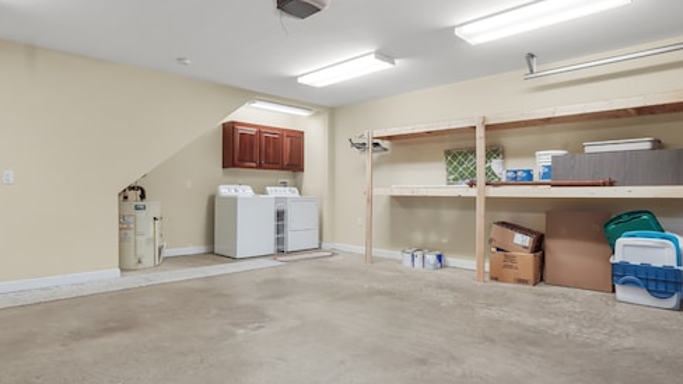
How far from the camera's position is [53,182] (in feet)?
14.5

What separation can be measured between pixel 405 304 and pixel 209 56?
350 cm

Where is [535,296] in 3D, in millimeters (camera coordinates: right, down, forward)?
(1968, 1057, 4031)

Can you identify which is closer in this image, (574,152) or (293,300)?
(293,300)

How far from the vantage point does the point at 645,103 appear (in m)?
3.64

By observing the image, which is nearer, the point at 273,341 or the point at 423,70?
the point at 273,341

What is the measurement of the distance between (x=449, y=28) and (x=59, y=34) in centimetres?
384

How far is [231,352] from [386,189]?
11.3 ft

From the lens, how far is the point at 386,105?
254 inches

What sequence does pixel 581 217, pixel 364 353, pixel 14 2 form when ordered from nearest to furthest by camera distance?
pixel 364 353
pixel 14 2
pixel 581 217

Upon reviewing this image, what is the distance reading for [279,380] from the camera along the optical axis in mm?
2237

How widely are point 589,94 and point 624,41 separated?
627 millimetres

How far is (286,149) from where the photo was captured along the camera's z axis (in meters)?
7.34

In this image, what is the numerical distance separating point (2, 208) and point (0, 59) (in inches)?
60.5

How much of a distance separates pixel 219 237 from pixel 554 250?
16.0 feet

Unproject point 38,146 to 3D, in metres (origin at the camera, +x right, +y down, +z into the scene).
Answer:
(-3.32, -0.50, 4.31)

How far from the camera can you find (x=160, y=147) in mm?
5194

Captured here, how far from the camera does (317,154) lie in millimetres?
7505

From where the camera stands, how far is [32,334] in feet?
9.62

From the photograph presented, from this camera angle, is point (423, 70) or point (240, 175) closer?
point (423, 70)

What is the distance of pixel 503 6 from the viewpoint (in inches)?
130

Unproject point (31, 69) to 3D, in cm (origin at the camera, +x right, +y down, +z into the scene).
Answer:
(-335, -132, 424)

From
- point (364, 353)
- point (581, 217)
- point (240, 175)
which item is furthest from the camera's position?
point (240, 175)
